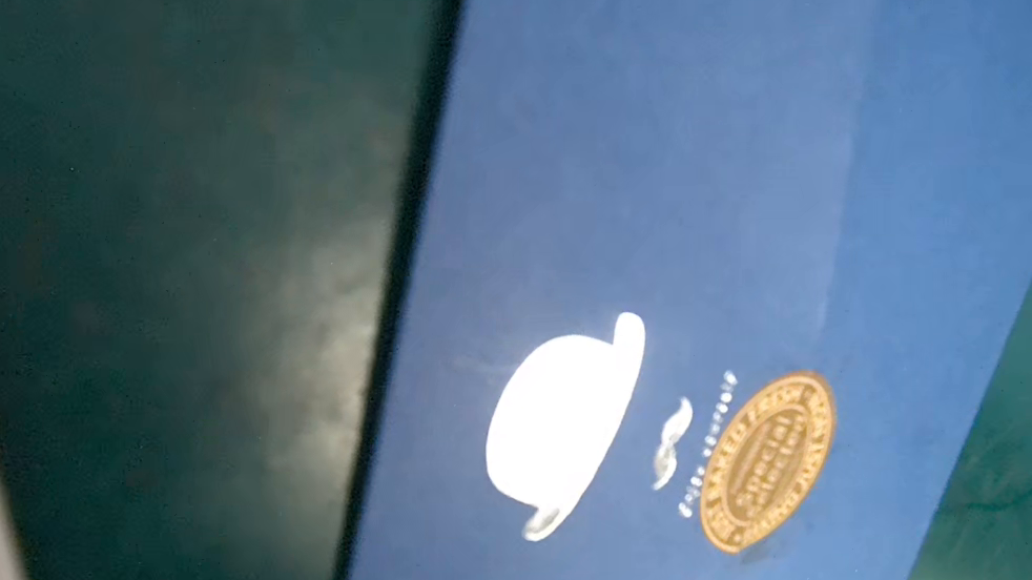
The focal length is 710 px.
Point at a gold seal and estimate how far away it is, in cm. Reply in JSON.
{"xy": [768, 455], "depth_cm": 9.5}
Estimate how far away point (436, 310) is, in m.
0.060
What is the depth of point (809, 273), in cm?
8.4
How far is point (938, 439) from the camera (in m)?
0.122
